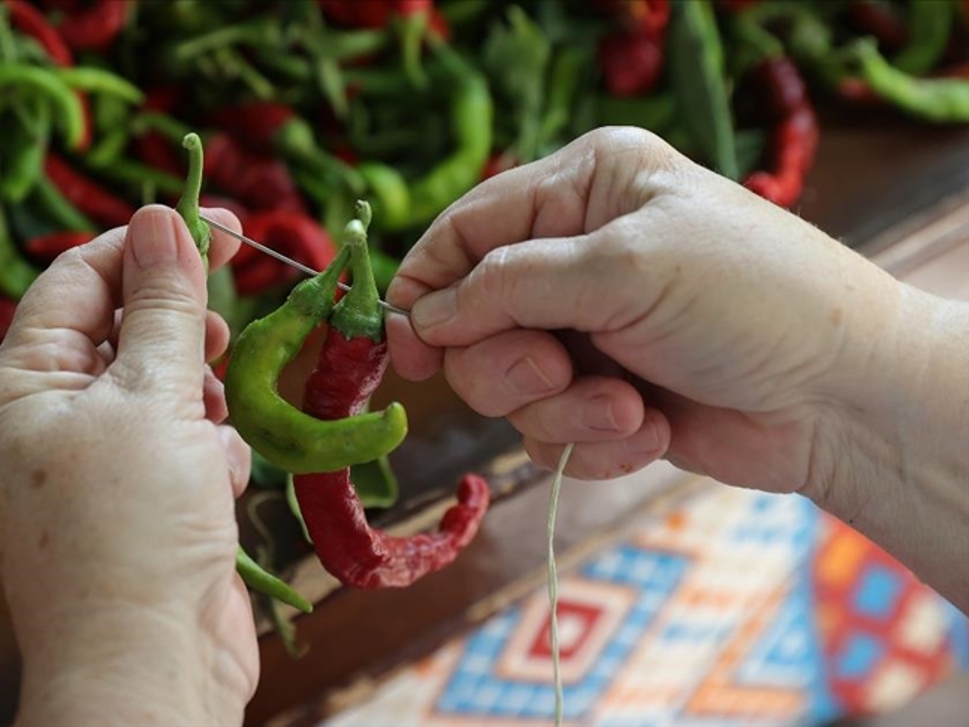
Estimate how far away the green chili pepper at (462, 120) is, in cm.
98.1
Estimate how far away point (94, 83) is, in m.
0.940
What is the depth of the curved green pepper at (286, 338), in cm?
72.0
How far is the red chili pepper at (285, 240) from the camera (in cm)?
93.1
